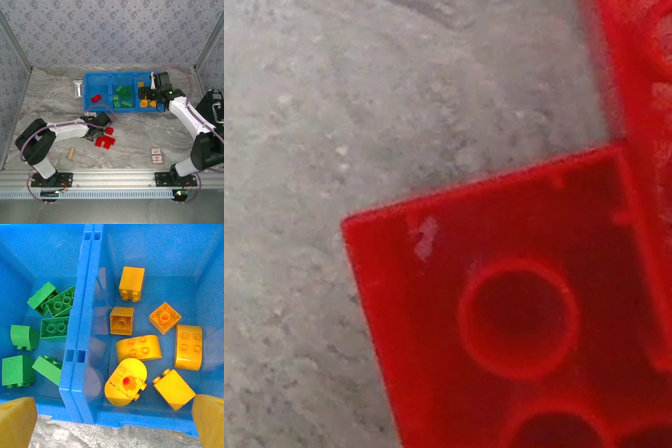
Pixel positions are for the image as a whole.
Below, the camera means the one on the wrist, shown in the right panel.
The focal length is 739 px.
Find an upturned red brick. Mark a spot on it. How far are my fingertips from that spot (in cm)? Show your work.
Where the fingertips would meet: at (451, 420), depth ~ 9.3 cm
Upturned red brick: at (555, 387), depth ~ 8.1 cm
Ahead = object depth - fingertip depth = 8.1 - 9.3 = -1.2 cm
Right of the fingertips ~ 1.1 cm
Down from the fingertips ~ -0.8 cm
Distance = sqrt(ahead**2 + right**2 + down**2) = sqrt((-1.2)**2 + 1.1**2 + (-0.8)**2) = 1.8 cm
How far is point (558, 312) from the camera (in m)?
0.082
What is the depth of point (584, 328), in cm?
8.2
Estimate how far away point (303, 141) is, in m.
0.103
